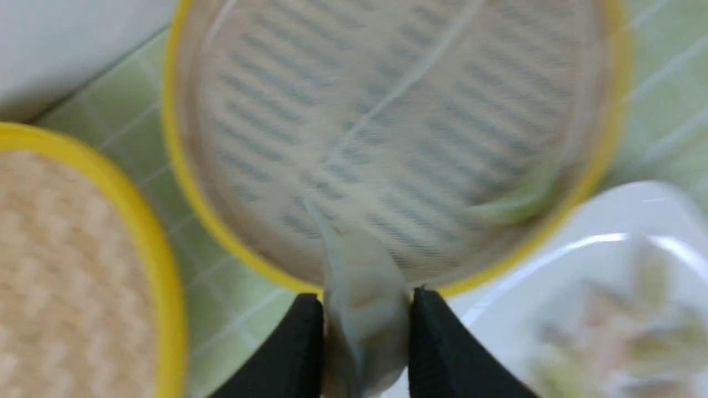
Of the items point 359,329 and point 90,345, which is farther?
point 90,345

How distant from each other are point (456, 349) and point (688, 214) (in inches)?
12.64

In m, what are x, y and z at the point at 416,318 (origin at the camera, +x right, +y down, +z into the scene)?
(0.013, 0.024, 0.105)

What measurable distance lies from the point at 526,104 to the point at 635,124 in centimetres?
9.7

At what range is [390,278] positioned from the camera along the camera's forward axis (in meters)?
0.118

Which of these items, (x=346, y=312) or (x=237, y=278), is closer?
(x=346, y=312)

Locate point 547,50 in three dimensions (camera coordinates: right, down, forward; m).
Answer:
(0.114, -0.093, 0.299)

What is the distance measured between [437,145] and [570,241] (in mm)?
103

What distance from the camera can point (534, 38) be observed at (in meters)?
0.301

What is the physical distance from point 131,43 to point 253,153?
4.78 inches

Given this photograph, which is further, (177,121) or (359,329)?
(177,121)

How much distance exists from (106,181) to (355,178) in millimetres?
142

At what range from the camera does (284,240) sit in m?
0.314

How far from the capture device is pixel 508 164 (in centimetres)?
31.9

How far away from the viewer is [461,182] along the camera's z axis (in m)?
0.320

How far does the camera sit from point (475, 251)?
0.312m

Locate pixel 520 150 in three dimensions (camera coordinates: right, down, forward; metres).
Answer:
(0.105, -0.035, 0.319)

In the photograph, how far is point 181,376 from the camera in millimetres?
262

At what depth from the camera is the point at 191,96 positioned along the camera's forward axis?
295 millimetres

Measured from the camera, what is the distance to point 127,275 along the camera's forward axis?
0.281m
